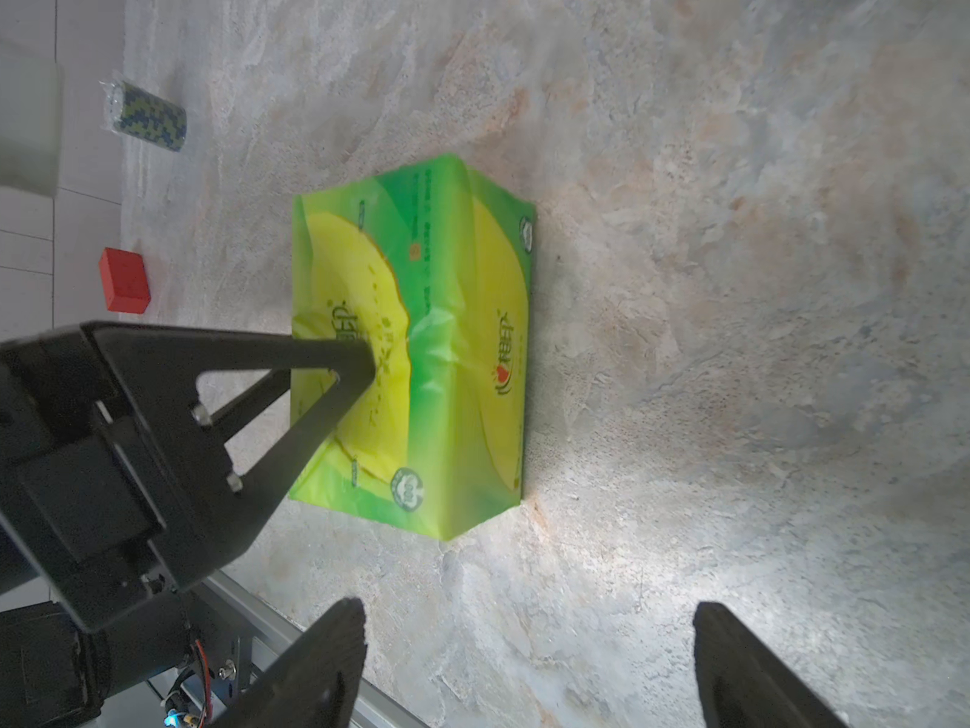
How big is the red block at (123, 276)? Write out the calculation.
Real size ~ 6.9 cm
Endpoints: (118, 249), (130, 312)
Size in pixels = sqrt((130 - 118)**2 + (312 - 249)**2) = 64 px
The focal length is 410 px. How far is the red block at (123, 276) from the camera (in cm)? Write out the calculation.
Depth = focal length * real size / size in pixels = 410 * 6.9 / 64 = 44.2 cm
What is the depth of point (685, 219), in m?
0.17
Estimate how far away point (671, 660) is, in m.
0.17
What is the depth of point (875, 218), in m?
0.13
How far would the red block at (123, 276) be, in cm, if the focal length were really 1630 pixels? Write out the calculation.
Depth = focal length * real size / size in pixels = 1630 * 6.9 / 64 = 175.7 cm
